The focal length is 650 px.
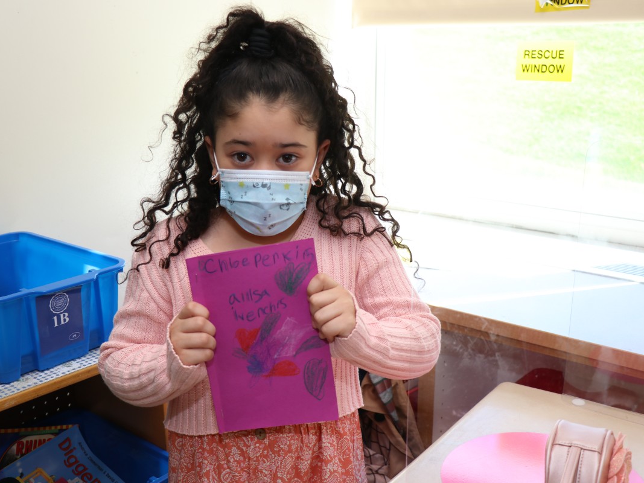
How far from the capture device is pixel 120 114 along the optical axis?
1.98 meters

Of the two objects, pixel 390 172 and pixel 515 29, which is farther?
pixel 390 172

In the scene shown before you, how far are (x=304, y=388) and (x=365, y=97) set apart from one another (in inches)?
69.6

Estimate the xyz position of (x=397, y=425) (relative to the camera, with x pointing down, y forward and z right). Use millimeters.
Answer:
(511, 1821, 209)

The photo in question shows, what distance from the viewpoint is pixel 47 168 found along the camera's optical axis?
182 centimetres

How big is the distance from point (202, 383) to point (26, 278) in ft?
2.77

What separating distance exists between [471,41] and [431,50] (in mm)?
174

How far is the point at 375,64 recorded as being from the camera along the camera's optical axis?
2.58 meters

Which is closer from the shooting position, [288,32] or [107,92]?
[288,32]

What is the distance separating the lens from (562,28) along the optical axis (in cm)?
203

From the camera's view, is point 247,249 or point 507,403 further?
point 507,403

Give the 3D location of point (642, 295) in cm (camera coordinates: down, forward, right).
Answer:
(10, 123, 60)

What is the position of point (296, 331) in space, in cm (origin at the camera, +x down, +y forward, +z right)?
(14, 99, -4)

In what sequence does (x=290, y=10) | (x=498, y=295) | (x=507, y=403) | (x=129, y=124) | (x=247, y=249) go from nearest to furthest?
(x=247, y=249), (x=507, y=403), (x=498, y=295), (x=129, y=124), (x=290, y=10)

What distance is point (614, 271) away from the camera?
1.27 m

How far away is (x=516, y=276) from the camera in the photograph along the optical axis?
5.66 feet

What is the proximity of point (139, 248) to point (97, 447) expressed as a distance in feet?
2.92

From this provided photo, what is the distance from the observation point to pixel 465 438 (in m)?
1.12

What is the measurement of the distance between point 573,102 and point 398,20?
666mm

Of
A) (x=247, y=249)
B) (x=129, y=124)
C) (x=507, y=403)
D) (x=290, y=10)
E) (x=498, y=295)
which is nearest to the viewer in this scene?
(x=247, y=249)

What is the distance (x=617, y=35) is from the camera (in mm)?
1932

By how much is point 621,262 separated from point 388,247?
0.50 meters

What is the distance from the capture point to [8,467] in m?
1.52
